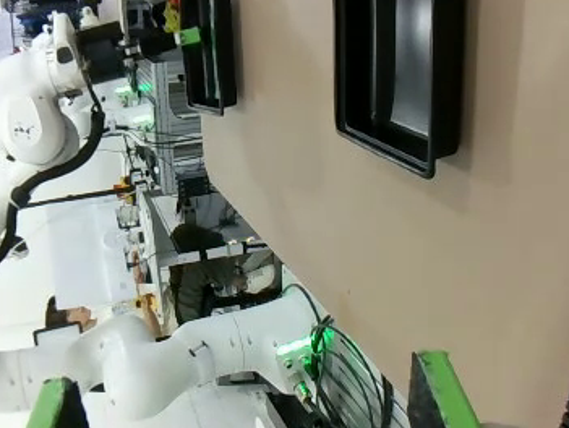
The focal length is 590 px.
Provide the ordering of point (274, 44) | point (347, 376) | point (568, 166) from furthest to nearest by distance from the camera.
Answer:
1. point (347, 376)
2. point (274, 44)
3. point (568, 166)

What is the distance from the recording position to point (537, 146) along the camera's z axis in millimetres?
306

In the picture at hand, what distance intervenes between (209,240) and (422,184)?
267.7 centimetres

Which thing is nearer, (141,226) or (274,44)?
(274,44)

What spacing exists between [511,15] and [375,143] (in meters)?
0.152

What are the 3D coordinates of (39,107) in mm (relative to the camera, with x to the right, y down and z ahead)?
(-360, -158, 806)

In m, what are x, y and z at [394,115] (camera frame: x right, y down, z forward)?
(0.085, -0.076, 0.444)

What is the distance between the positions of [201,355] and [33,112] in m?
0.481

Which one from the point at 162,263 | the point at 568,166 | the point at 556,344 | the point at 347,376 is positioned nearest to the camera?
the point at 568,166

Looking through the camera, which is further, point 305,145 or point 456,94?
point 305,145

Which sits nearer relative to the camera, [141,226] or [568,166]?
[568,166]

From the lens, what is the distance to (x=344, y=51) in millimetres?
448

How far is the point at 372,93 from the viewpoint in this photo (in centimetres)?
46.0

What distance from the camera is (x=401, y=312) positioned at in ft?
1.583

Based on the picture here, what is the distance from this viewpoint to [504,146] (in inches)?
13.05

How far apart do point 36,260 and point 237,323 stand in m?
2.087

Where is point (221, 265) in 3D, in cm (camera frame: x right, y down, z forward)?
(-34.0, 27.4, 313.7)

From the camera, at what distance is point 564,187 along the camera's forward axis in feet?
0.953

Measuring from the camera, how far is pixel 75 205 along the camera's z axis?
272.2 cm

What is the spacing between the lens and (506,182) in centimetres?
33.6

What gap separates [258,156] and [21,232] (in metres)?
2.258

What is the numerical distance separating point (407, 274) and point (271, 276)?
2.809 meters

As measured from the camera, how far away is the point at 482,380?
1.261ft
